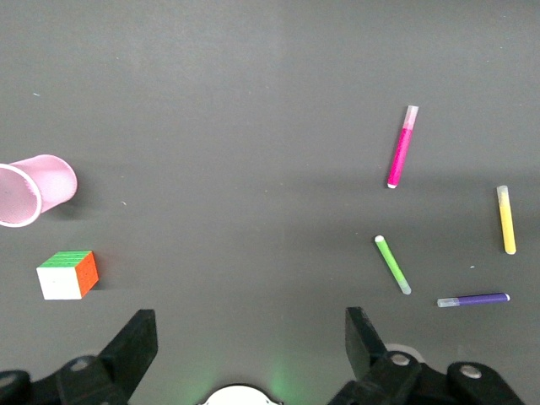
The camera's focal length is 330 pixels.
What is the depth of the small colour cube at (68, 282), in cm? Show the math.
Physical span ≈ 8.3 cm
Edges: (66, 252), (70, 300)
Apparent span = √((70 - 66)² + (300 - 252)²) = 48 px
Depth = focal length · physical span / apparent span = 330 · 8.3 / 48 = 57.1 cm
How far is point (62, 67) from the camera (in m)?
0.48
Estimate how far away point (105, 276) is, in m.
0.59
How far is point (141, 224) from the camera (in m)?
0.56
